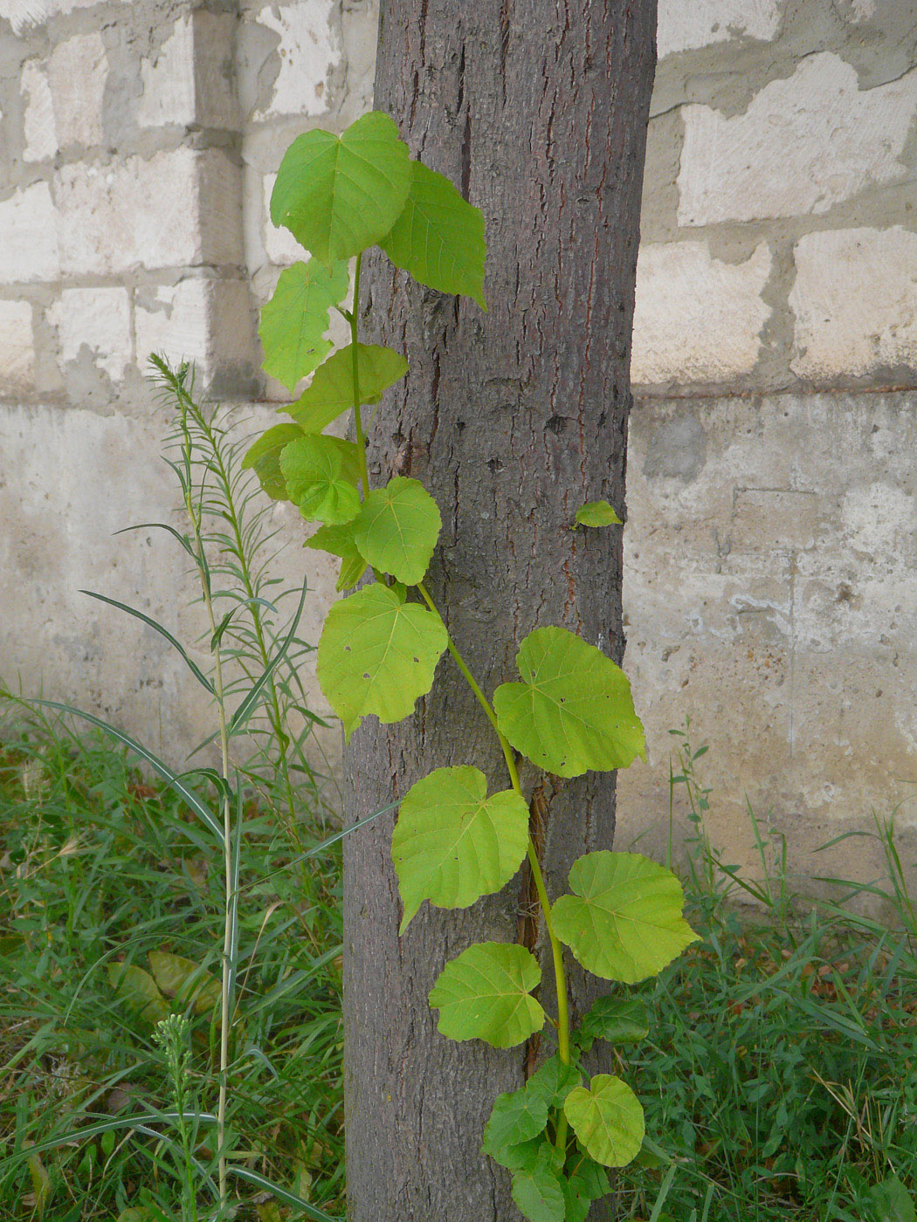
<question>the green heart-shaped leaf seen at column 456, row 840 how wide
Use a full sentence.</question>
<answer>The green heart-shaped leaf seen at column 456, row 840 is approximately 0.077 m in width.</answer>
